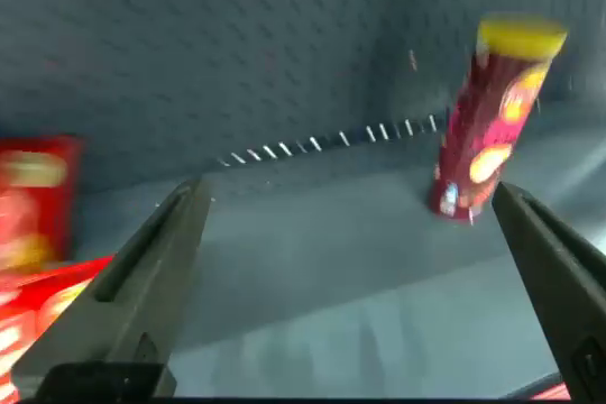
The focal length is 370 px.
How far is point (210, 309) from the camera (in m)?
0.328
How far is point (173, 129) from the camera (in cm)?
34.8
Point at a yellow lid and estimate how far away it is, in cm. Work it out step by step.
Position in the image: (528, 38)
Opposite edges: (478, 32), (562, 42)
Size in the image = √((562 − 478)² + (42 − 32)²) = 85 px
True size ≈ 6.6 cm
Distance from the camera = focal length × true size / size in the image = 370 × 6.6 / 85 = 28.7 cm
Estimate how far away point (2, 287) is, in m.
0.217
